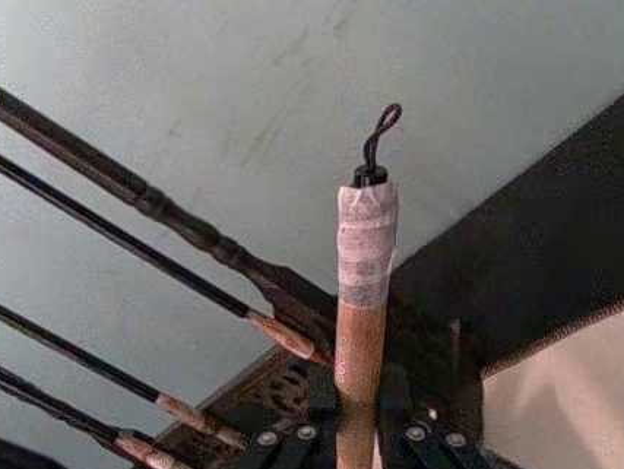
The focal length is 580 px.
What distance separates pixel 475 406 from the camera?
0.998 ft

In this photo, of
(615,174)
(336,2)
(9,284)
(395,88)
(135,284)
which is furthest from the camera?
(9,284)

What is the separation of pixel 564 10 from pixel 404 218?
0.20 m

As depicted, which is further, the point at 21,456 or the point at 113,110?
the point at 21,456

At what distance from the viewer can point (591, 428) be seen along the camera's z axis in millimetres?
242

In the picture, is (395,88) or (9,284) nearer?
(395,88)

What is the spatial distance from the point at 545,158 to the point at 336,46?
16.0cm

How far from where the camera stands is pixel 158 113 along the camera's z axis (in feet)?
1.45

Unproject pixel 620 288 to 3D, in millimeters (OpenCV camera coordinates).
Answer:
(147, 26, 270)

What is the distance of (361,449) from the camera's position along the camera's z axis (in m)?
0.16

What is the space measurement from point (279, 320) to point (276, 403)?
0.294ft

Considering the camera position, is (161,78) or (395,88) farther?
(161,78)

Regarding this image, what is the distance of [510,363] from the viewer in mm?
306

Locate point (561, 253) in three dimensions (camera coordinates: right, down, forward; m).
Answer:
(0.140, 0.011, 0.319)

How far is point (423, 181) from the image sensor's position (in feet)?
1.42

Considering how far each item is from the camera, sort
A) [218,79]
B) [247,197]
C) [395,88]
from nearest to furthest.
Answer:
[395,88] → [218,79] → [247,197]

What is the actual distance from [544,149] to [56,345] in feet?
1.10

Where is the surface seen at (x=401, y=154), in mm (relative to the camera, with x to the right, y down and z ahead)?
(66, -59, 420)

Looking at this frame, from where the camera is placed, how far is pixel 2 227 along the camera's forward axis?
1.919 ft

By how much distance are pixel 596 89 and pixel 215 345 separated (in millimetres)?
466

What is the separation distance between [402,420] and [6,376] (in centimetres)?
34.0

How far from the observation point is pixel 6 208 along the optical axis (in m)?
0.56

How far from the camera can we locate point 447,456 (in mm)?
133
